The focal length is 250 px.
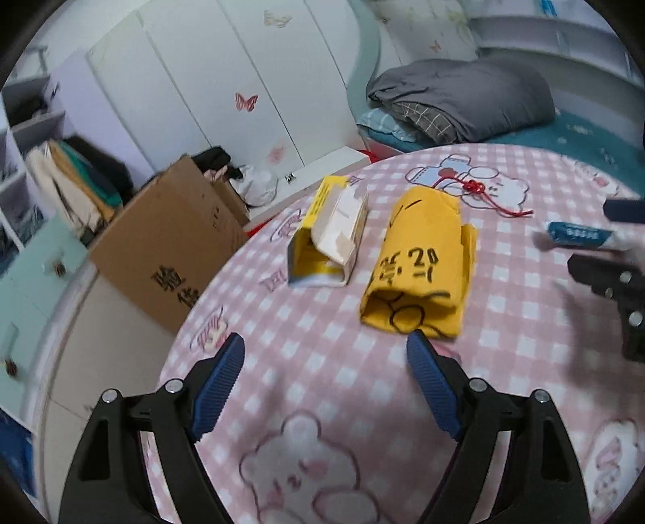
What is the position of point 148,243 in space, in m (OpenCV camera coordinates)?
(-0.541, -0.079, 0.624)

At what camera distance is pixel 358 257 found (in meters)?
0.20

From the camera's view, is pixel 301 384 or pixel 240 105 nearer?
pixel 301 384

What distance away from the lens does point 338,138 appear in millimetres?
1275

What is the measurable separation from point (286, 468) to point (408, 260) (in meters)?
0.14

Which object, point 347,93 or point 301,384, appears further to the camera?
point 347,93

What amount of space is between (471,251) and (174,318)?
988 mm

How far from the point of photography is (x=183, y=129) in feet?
3.25

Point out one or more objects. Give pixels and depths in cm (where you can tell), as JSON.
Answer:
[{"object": "crumpled yellow paper bag", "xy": [419, 270], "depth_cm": 11.9}, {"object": "torn yellow-and-white carton", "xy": [331, 238], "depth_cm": 17.1}, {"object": "red cord", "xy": [474, 187]}, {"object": "pink checked cloth", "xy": [323, 347], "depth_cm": 15.7}, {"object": "blue-and-white tube", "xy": [581, 236]}, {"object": "large cardboard box", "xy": [169, 242], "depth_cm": 65.1}]

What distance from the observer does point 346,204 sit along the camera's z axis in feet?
0.65

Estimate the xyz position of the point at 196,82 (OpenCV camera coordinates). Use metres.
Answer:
(-0.645, -0.942, 0.856)

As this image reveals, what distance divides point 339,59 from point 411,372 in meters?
1.45

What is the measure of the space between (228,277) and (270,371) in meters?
0.14

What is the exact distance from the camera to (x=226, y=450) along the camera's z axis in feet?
0.41

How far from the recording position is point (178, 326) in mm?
854

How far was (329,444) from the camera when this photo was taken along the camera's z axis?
0.11 m

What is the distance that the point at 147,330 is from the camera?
0.76m

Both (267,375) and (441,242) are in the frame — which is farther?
(267,375)
